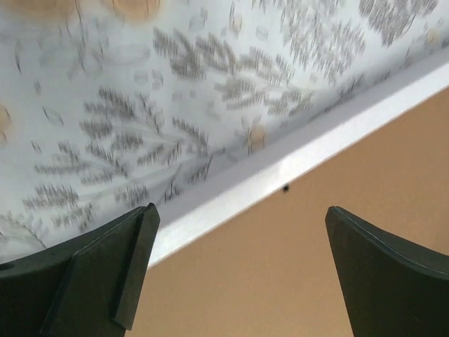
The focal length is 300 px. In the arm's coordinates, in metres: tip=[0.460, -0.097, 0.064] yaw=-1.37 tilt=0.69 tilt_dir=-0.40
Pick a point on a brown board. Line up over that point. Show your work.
Brown board: pixel (246, 284)
Spot straight below the gripper: (215, 186)
Error right in the picture: about 0.022 m
Error up in the picture: about -0.080 m
Picture right, in the arm's axes = (cos(yaw), sin(yaw)) = (cos(-1.37), sin(-1.37)) = (0.199, -0.980)
Picture up, in the arm's axes = (-sin(yaw), cos(yaw)) = (0.980, 0.199)
Move = error right * picture right + error up * picture up = 0.022 * (0.199, -0.980) + (-0.080) * (0.980, 0.199) = (-0.074, -0.037) m
New position = tip + move = (0.460, -0.097) + (-0.074, -0.037) = (0.386, -0.134) m
Distance to move = sqrt((-0.074)^2 + (-0.037)^2) = 0.083 m
Lined up to begin with (within 0.02 m)? 0.083 >= 0.02, so no
